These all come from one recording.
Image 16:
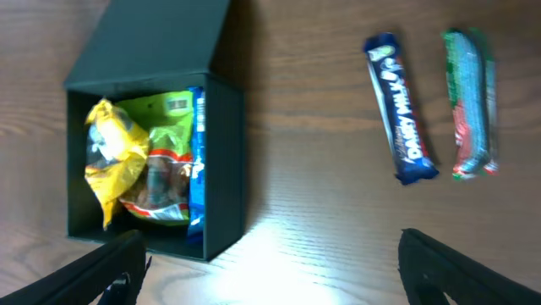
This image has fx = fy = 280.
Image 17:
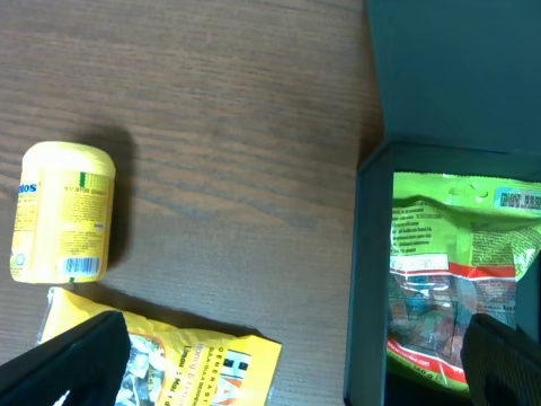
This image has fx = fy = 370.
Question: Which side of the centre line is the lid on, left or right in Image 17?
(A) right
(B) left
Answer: (A) right

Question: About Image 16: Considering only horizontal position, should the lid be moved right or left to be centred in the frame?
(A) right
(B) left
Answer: (A) right

